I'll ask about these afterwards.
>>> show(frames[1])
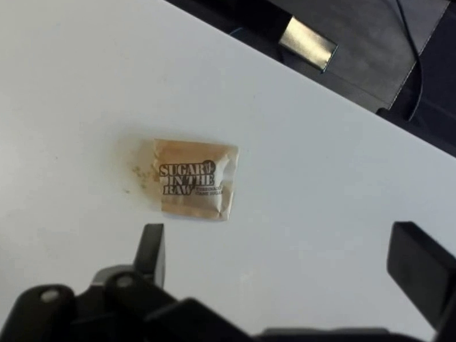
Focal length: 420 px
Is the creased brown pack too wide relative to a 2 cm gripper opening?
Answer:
yes
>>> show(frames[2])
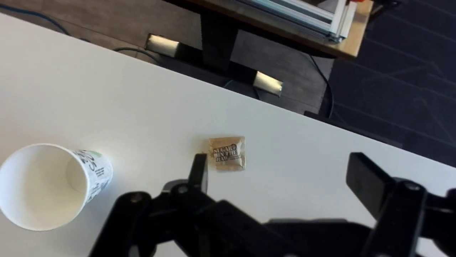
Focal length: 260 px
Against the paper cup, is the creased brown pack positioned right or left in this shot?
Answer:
right
